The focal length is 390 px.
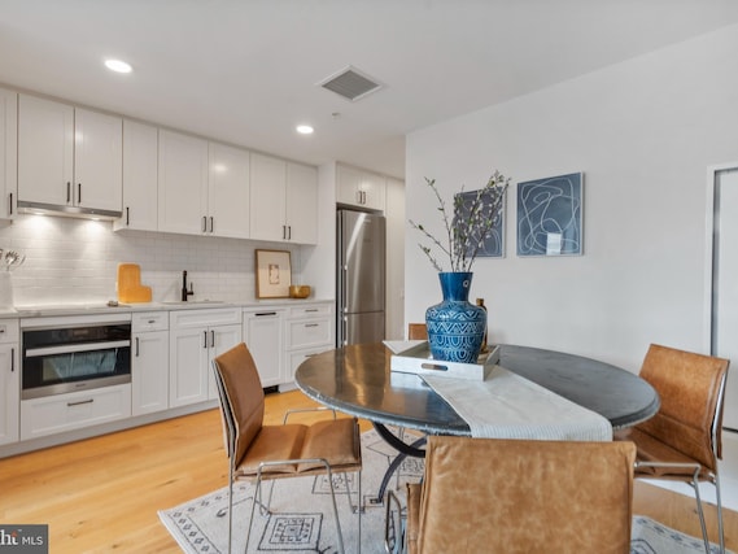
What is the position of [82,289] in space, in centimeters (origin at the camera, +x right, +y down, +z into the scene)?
(-242, 11, 329)

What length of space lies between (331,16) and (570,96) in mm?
1640

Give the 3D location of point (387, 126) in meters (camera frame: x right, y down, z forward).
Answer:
(0.16, -1.32, 3.37)

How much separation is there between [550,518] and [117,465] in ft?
8.92

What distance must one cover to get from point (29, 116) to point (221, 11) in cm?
189

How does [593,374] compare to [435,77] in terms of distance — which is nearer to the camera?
[593,374]

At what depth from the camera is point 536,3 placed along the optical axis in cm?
185

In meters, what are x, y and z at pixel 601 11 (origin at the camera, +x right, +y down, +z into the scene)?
(1.15, -1.32, 1.90)

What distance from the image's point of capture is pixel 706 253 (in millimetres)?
2031

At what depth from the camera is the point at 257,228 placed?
161 inches

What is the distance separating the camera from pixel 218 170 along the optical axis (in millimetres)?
3786

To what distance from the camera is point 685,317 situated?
2092mm

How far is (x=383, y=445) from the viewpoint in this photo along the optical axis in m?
2.71

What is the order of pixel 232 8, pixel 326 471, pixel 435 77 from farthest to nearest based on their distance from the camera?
pixel 435 77
pixel 232 8
pixel 326 471

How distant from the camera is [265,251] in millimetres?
4452

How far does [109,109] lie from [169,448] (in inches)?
104

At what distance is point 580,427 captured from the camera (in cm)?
97

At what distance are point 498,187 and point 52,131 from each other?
10.8ft

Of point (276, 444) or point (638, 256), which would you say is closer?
point (276, 444)

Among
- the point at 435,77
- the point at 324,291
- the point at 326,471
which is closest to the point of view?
the point at 326,471

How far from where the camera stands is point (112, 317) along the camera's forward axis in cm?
293

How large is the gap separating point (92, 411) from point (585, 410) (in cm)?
323

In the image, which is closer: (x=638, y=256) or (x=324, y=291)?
(x=638, y=256)
